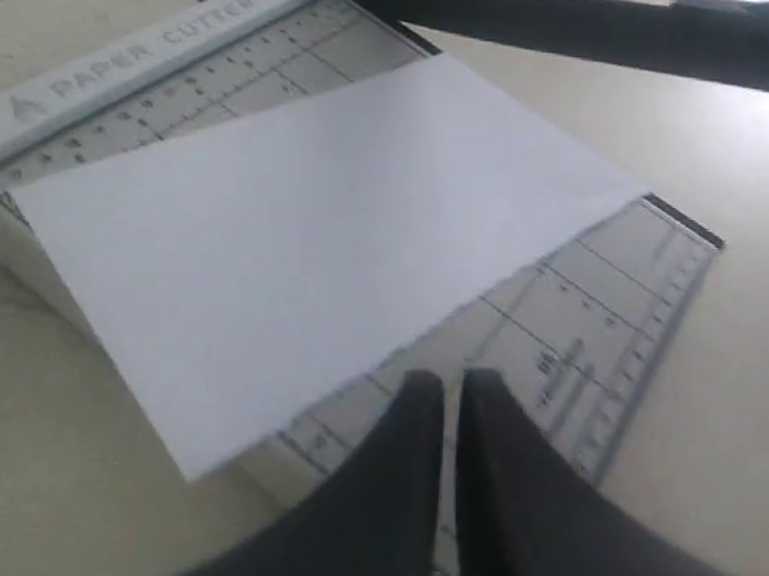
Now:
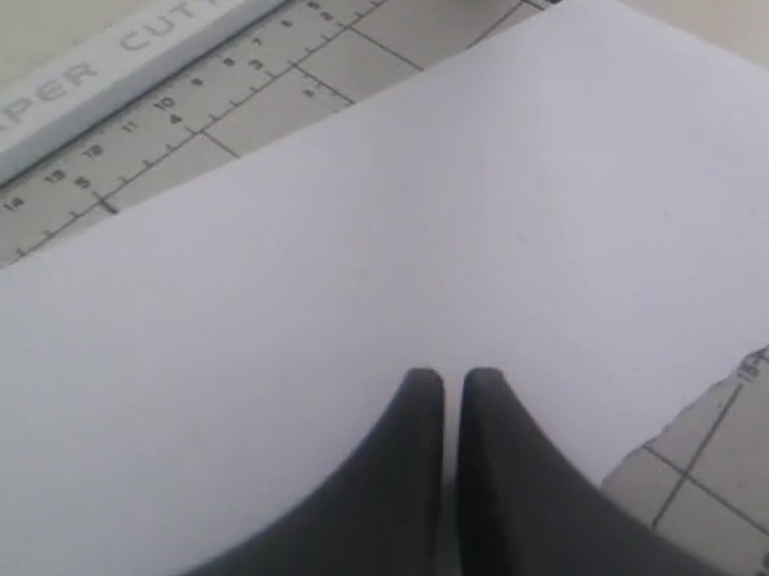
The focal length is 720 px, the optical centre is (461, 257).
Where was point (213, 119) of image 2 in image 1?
[224, 95]
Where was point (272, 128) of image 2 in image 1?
[263, 107]
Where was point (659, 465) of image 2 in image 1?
[491, 309]
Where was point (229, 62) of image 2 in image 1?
[231, 60]
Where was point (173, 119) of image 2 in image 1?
[197, 92]
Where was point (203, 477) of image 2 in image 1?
[247, 295]
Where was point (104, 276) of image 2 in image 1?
[165, 182]
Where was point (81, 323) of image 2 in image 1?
[155, 208]
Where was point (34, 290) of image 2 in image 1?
[119, 186]
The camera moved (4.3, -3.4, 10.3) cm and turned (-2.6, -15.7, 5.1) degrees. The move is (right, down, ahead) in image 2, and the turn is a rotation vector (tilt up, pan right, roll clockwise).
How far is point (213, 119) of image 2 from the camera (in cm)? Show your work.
In image 1: (224, 95)
Lens distortion: small
With the camera's turn undone = (224, 95) rotated by (2.6, 15.7, -5.1) degrees = (414, 82)
Parallax in x = 414 - 213 = 201 px
Pixels from centre = 414 - 461 = -47 px
Depth = (focal length * move right - pixels from centre * move ahead) / parallax = (720 * 4.3 - (-47) * 10.3) / 201 = (3096 - (-484.1)) / 201 = 3580.1 / 201 = 17.8 cm
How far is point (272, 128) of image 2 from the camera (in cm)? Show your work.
In image 1: (263, 107)
Lens distortion: small
With the camera's turn undone = (263, 107) rotated by (2.6, 15.7, -5.1) degrees = (450, 88)
Parallax in x = 450 - 272 = 178 px
Pixels from centre = 450 - 461 = -11 px
Depth = (focal length * move right - pixels from centre * move ahead) / parallax = (720 * 4.3 - (-11) * 10.3) / 178 = (3096 - (-113.3)) / 178 = 3209.3 / 178 = 18.0 cm
